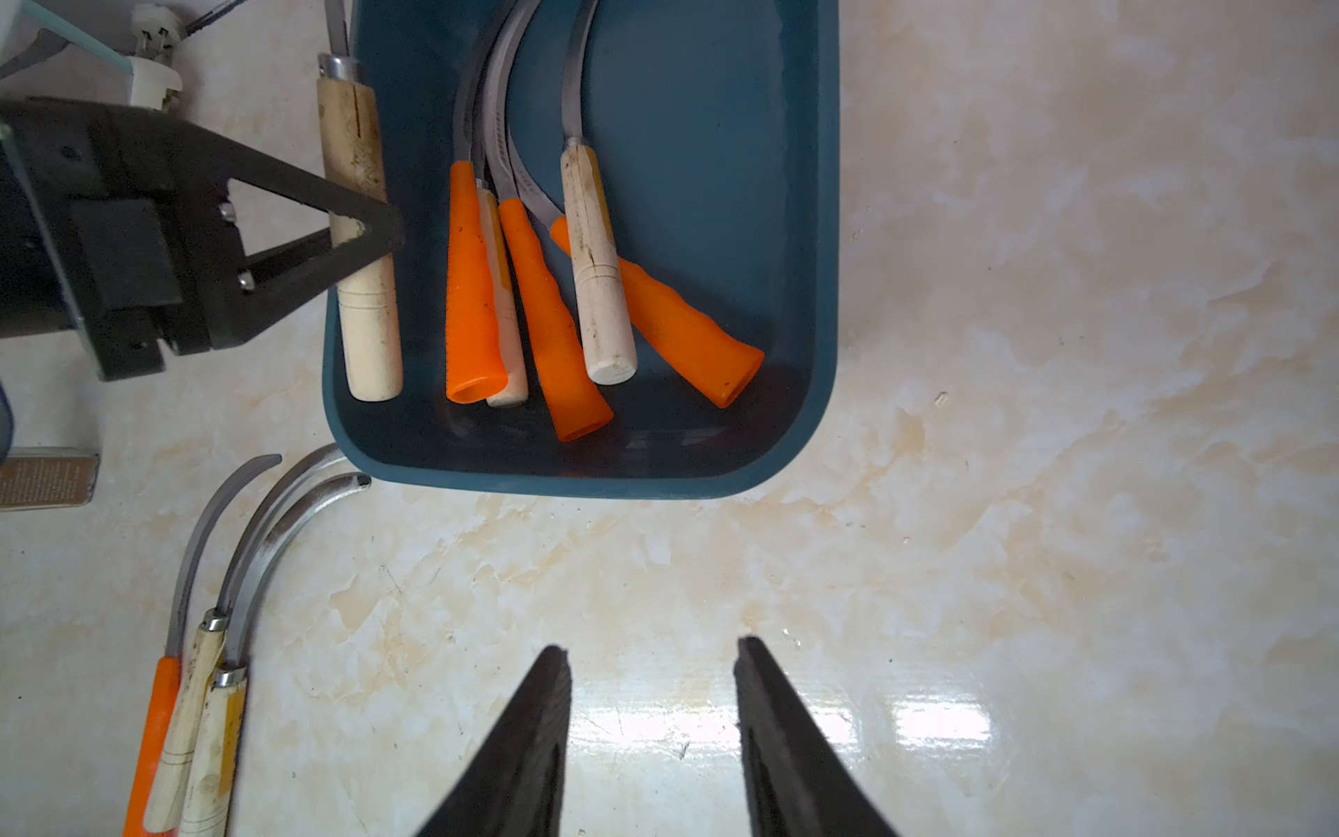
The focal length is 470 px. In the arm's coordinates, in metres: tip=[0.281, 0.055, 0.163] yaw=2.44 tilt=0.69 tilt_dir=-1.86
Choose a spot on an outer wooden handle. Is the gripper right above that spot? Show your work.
Outer wooden handle: at (602, 306)
Going straight down, the gripper lands at: (750, 560)
Offset right in the picture ≈ -0.061 m
Offset up in the picture ≈ 0.114 m
Picture right, in the arm's axes = (cos(yaw), sin(yaw)) = (cos(2.44), sin(2.44)) = (-0.764, 0.645)
Picture up, in the arm's axes = (-sin(yaw), cos(yaw)) = (-0.645, -0.764)
Move = offset right * picture right + offset up * picture up = -0.061 * (-0.764, 0.645) + 0.114 * (-0.645, -0.764) = (-0.027, -0.126) m
Target = tip + move = (0.281, 0.055) + (-0.027, -0.126) = (0.254, -0.071) m
Length of the move = sqrt((-0.027)^2 + (-0.126)^2) = 0.129 m
Lined up (within 0.02 m)? 0.129 >= 0.02, so no
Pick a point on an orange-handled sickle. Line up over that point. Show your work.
Orange-handled sickle: at (718, 364)
Going straight down, the gripper lands at: (750, 560)
Offset right in the picture ≈ -0.009 m
Offset up in the picture ≈ 0.090 m
Picture right, in the arm's axes = (cos(yaw), sin(yaw)) = (cos(2.44), sin(2.44)) = (-0.764, 0.645)
Picture up, in the arm's axes = (-sin(yaw), cos(yaw)) = (-0.645, -0.764)
Move = offset right * picture right + offset up * picture up = -0.009 * (-0.764, 0.645) + 0.090 * (-0.645, -0.764) = (-0.051, -0.075) m
Target = tip + move = (0.281, 0.055) + (-0.051, -0.075) = (0.230, -0.020) m
Length of the move = sqrt((-0.051)^2 + (-0.075)^2) = 0.091 m
Lined up before moving (within 0.02 m)? 0.091 >= 0.02, so no
